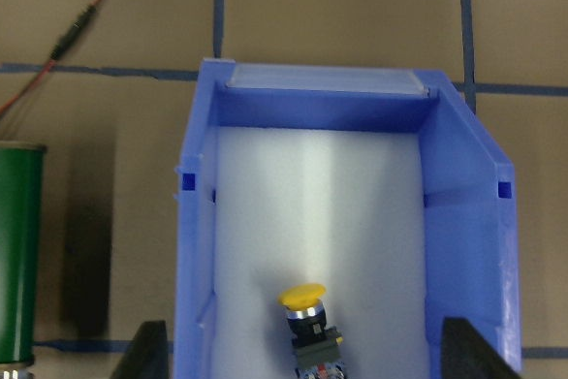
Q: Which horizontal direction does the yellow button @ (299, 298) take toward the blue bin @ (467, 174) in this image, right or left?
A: right
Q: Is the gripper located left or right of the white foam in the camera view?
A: left
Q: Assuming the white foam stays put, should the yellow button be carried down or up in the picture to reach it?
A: up
